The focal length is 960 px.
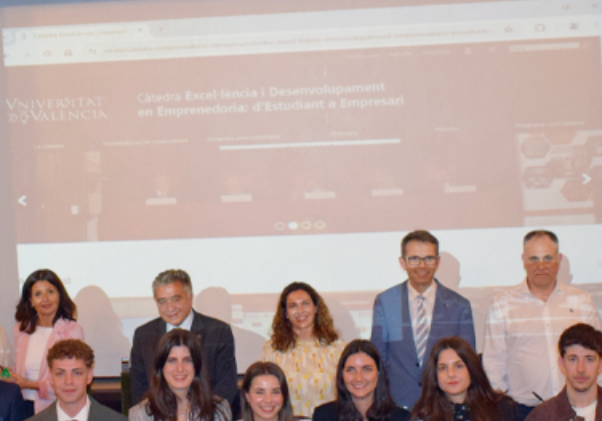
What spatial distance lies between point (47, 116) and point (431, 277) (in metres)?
2.39

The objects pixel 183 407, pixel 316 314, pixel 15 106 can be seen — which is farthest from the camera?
pixel 15 106

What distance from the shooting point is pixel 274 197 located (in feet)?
18.2

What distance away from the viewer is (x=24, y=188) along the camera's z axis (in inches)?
214

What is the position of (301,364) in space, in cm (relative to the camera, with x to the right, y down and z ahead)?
(0, 67, 420)

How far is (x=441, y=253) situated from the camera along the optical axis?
221 inches

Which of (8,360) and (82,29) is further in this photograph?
(82,29)

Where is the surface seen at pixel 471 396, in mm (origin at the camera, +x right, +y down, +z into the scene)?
(573, 635, 3346)

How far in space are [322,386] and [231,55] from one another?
7.25 ft

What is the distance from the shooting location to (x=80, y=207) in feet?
17.9

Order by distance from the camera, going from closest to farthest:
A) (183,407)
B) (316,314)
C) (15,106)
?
(183,407), (316,314), (15,106)

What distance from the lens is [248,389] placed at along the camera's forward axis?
10.9 feet

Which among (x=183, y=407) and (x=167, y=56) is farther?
(x=167, y=56)

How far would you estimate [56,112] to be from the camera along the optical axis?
215 inches

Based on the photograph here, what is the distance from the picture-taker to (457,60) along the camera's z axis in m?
5.63

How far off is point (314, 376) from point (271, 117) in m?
1.88

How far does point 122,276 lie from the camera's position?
548 centimetres

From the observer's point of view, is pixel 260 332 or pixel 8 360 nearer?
pixel 8 360

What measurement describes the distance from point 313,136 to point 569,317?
1.79 meters

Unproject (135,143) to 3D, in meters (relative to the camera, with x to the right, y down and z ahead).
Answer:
(-0.96, -0.39, 5.50)

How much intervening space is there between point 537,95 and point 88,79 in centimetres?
253

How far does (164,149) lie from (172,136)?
9 cm

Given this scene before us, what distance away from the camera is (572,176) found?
564 cm
